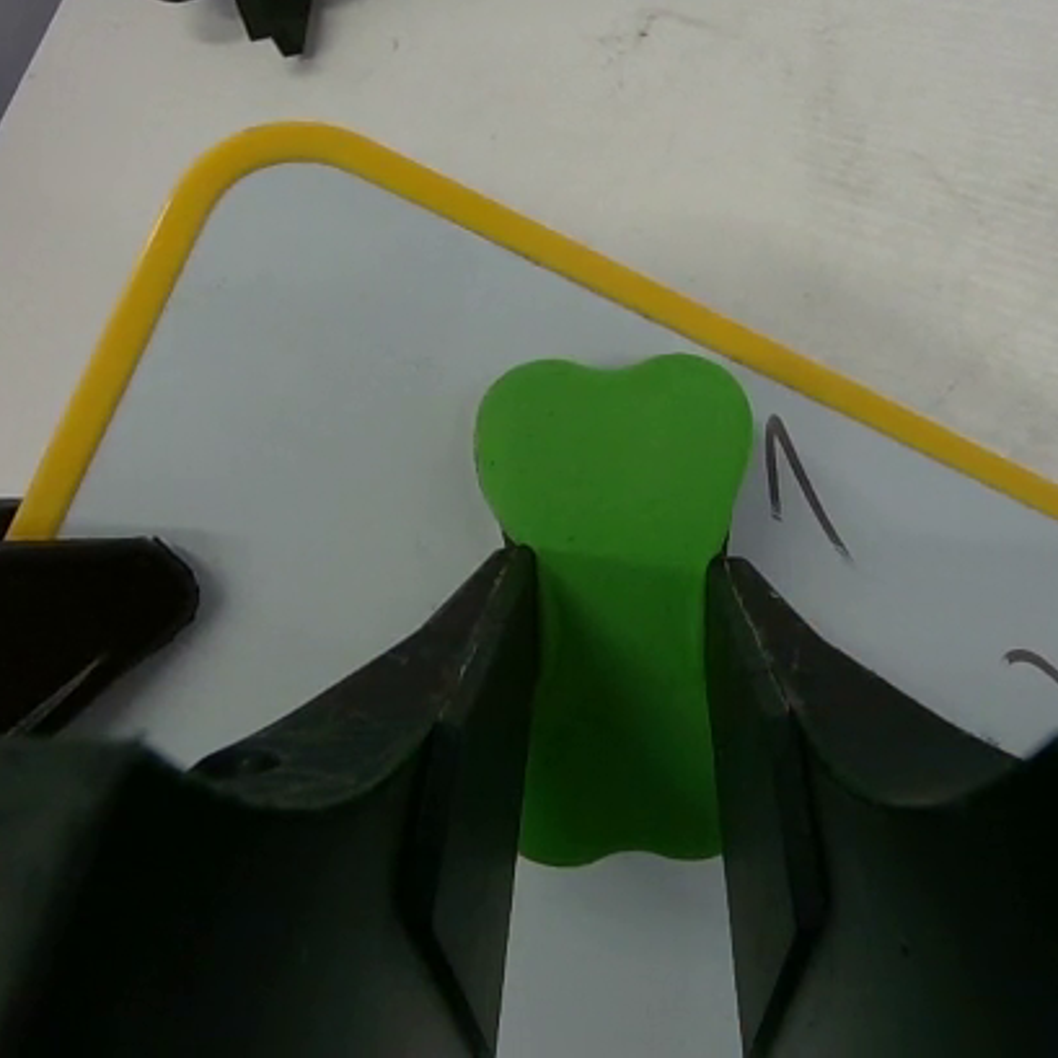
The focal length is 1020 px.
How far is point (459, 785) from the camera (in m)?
0.080
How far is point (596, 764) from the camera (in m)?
0.144
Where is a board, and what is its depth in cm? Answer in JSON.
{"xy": [322, 319], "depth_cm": 15.2}
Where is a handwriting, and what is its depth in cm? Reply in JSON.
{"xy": [774, 425], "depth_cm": 16.3}
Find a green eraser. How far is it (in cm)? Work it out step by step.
Position in the image: (609, 464)
Endpoints: (611, 371), (631, 849)
Apparent size = √((631 − 611)² + (849 − 371)²) = 478 px
Physical size ≈ 6.8 cm
Distance = focal length × physical size / apparent size = 1020 × 6.8 / 478 = 14.5 cm
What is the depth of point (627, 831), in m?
0.144
